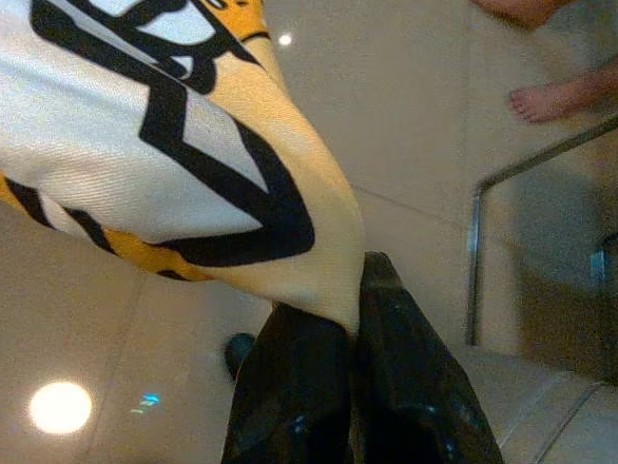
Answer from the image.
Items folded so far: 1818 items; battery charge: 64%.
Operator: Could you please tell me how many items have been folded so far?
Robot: 1818 items
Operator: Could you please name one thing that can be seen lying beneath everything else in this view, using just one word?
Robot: Floor
Operator: So how far away from us is the spot at (351,30) in this picture, in cm?
Robot: 88.2cm
Operator: Depth of the point at (476,224) from the viewer, in cm?
Robot: 87.9cm
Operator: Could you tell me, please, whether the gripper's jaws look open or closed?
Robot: Closed on the fabric
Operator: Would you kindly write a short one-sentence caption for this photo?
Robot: A gripper holds a patterned cloth above a shiny tiled floor.
